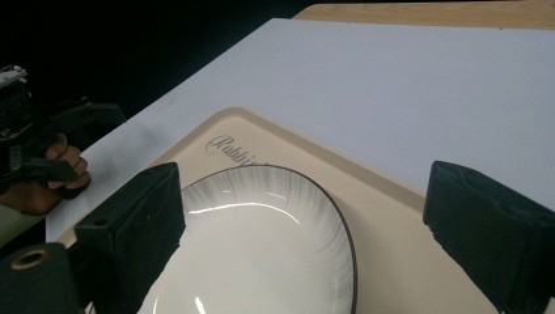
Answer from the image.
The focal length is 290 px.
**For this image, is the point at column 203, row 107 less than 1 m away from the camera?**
yes

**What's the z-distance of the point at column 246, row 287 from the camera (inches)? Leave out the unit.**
7.7

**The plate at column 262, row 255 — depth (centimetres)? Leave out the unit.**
20.9

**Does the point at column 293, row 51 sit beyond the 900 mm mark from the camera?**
no

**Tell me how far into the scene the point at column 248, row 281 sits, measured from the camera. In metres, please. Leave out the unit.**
0.198

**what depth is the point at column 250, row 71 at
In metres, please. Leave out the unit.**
0.432

